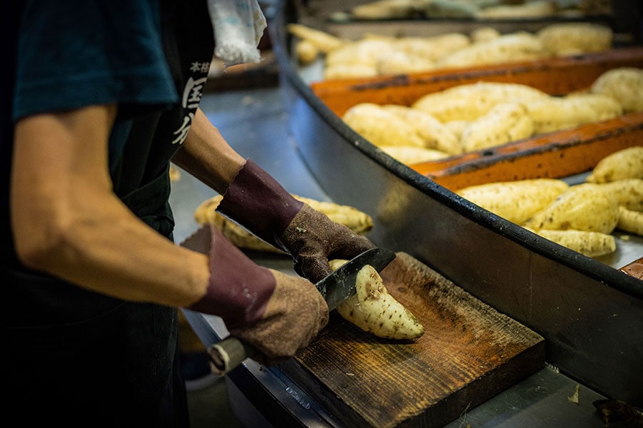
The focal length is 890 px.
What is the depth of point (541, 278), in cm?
113.1
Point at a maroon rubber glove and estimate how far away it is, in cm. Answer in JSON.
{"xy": [289, 223], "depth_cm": 119.8}
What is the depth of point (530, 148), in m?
1.497
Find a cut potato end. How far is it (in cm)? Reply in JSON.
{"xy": [378, 308], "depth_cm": 112.4}
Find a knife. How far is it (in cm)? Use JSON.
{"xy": [326, 287], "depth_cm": 109.0}
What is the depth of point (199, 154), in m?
1.166
